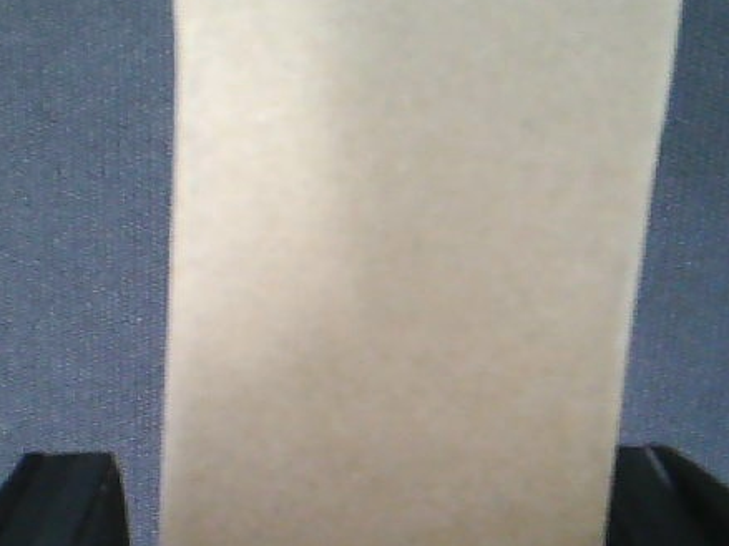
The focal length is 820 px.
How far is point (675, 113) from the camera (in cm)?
23.1
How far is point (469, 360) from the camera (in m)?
0.101
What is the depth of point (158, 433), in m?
0.257
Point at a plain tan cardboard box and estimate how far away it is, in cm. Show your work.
Pixel: (422, 93)
Opposite edges: (173, 303), (627, 315)
Size in pixels = √((627 − 173)² + (315 − 303)²) = 454 px
Physical size ≈ 5.4 cm
Depth = focal length × physical size / size in pixels = 820 × 5.4 / 454 = 9.8 cm
